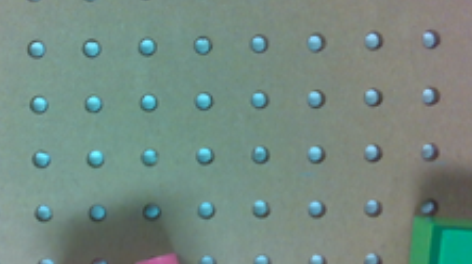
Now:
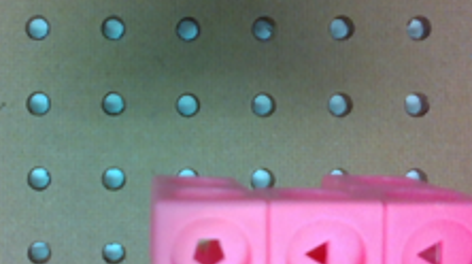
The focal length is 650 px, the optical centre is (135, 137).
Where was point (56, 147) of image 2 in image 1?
[3, 246]
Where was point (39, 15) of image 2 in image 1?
out of view
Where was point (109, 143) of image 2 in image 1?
[41, 242]
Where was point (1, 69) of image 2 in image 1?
out of view
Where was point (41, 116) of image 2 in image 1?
out of view
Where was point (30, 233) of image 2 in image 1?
out of view
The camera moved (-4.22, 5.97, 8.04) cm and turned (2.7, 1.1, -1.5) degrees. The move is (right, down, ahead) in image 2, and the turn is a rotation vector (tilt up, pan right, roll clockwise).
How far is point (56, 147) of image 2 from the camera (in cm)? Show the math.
In image 1: (3, 246)
Lens distortion: small
With the camera's turn undone = (3, 246) rotated by (-2.7, -1.1, 1.5) degrees = (-15, 275)
Shift in y = 275 - 147 = 128 px
Pixels from centre = 275 - 137 = 138 px
Depth = (focal length × move down - pixels from centre × move ahead) / shift = (650 × 5.97 - 138 × 8.04) / 128 = (3880.5 - 1109.52) / 128 = 2770.98 / 128 = 21.6 cm
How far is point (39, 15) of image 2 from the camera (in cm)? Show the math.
In image 1: out of view, so can't triangulate
Depth ≈ 21.7 cm
